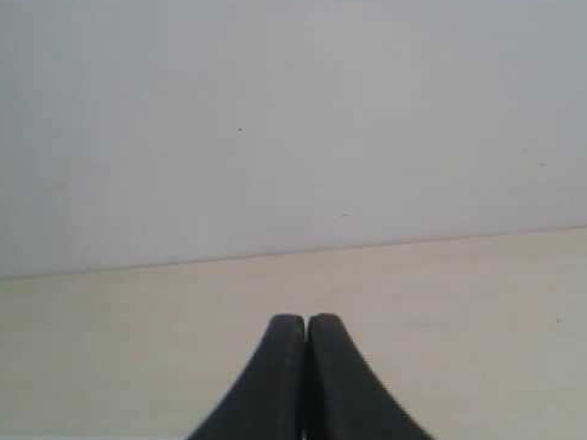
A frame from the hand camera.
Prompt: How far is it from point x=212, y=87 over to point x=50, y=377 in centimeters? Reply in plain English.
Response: About 33.5 centimeters, straight-line.

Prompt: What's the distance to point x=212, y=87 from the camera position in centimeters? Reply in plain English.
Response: Roughly 62.2 centimeters from the viewpoint.

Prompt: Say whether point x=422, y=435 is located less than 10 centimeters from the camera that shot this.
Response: Yes.

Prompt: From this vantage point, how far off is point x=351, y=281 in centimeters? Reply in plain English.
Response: Around 64.7 centimeters.

